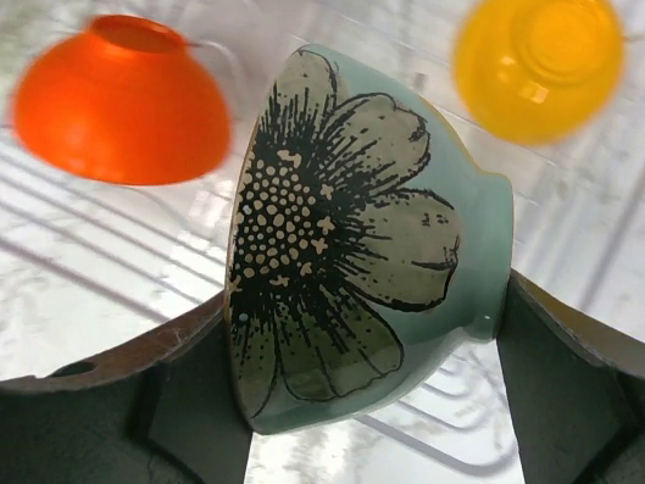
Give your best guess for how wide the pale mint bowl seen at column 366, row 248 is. 0.071 metres, roughly.
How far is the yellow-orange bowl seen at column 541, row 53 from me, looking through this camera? Its depth is about 0.265 metres.
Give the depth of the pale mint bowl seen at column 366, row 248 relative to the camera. Somewhere near 0.107 metres.
